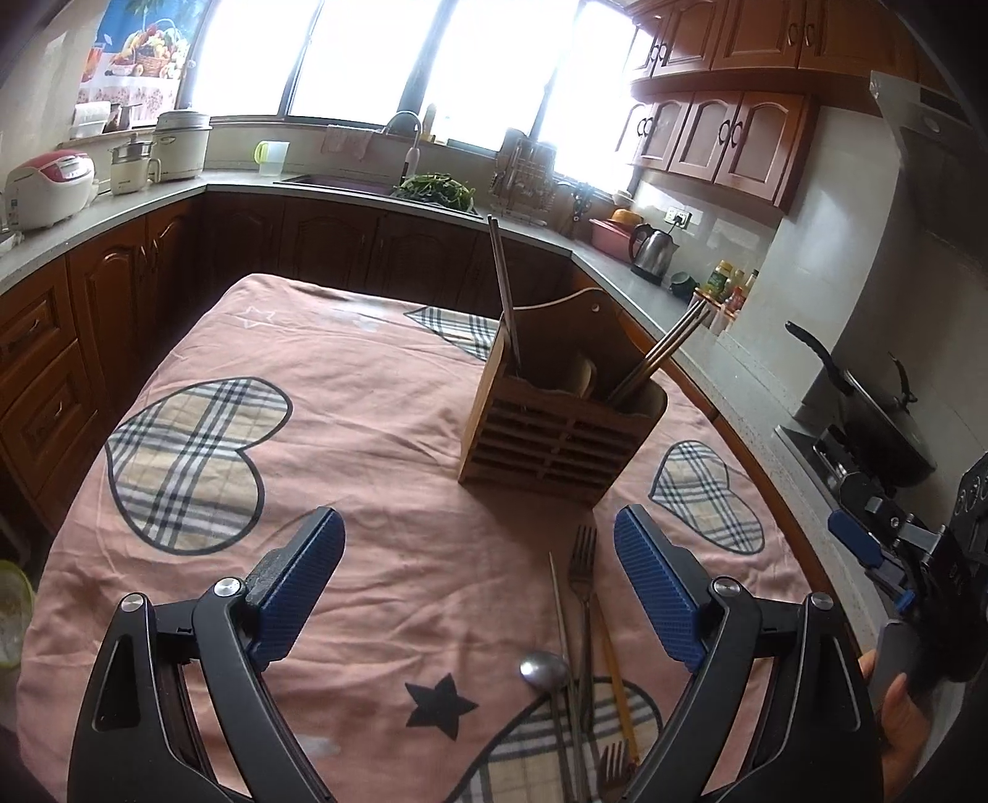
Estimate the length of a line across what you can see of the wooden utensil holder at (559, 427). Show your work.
True size ≈ 18.5 cm
Opposite edges: (552, 494), (586, 288)
Apparent size = √((586 - 552)² + (494 - 288)²) = 209 px
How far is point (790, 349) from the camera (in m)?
0.708
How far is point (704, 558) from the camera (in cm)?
32.8
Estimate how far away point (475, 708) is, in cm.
17.9
